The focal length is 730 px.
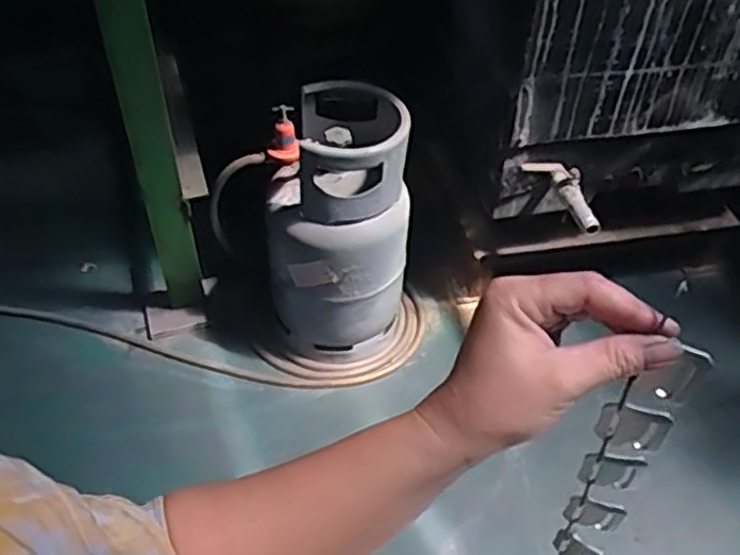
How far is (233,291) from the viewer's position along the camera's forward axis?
1.82 metres

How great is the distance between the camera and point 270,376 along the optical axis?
5.531 ft

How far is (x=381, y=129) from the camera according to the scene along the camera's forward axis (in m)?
1.49

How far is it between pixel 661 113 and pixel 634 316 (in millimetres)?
1316

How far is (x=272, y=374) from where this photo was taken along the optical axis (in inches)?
66.35

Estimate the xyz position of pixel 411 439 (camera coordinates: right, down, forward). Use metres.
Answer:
(0.021, 0.079, 0.358)

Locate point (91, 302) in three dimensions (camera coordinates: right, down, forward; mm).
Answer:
(-667, 60, 1760)

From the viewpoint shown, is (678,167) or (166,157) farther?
(678,167)

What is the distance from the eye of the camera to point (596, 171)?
5.233 feet

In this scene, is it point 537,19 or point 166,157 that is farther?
point 166,157

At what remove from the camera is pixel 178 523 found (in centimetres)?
38.0

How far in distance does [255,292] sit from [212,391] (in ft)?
0.91

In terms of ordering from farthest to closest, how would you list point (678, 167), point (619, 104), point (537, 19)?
1. point (678, 167)
2. point (619, 104)
3. point (537, 19)

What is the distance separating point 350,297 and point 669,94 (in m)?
0.76

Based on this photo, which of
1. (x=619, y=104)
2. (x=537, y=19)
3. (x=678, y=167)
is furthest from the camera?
(x=678, y=167)

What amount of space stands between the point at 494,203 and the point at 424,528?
0.69 metres

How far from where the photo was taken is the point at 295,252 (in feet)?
4.87

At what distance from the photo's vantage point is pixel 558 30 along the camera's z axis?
4.325 ft

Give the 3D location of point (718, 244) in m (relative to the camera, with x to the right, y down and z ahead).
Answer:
(0.877, -0.084, 1.848)

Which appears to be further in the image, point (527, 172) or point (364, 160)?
point (527, 172)

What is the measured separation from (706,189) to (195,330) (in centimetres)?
124.9

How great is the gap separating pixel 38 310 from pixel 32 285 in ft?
0.33

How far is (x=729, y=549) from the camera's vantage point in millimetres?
1437
